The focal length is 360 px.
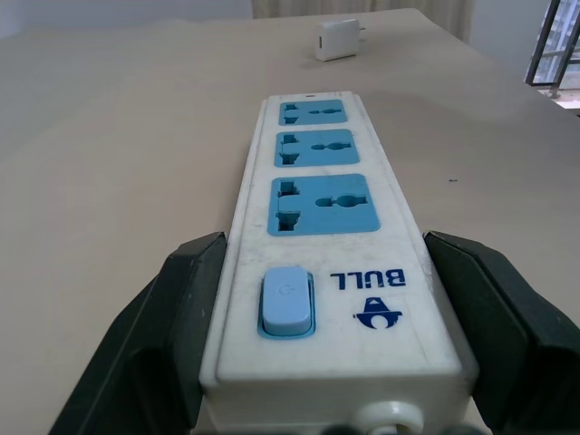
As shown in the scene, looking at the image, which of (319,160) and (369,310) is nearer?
(369,310)

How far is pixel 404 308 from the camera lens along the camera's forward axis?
78 mm

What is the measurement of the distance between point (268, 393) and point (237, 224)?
2.09 inches

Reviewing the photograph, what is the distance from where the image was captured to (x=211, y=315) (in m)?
0.08

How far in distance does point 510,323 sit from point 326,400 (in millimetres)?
38

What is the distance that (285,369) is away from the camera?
70 millimetres

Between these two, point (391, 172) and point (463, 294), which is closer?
point (463, 294)

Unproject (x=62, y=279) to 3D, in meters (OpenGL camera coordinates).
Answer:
(-0.089, -0.024, -0.140)

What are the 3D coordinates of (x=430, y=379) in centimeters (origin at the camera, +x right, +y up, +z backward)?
(2.7, -3.1, -6.9)

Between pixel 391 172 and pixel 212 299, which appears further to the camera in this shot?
pixel 391 172

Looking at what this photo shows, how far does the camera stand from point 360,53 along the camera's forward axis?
38.9cm

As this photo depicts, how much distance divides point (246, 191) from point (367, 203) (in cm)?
4.3

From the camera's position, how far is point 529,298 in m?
0.06

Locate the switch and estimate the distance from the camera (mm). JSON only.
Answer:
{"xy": [287, 302], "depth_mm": 79}

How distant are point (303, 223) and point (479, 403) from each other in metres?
0.06

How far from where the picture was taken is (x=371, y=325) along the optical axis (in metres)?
0.08

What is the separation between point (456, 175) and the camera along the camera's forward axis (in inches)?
7.34

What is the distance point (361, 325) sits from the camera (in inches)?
3.01
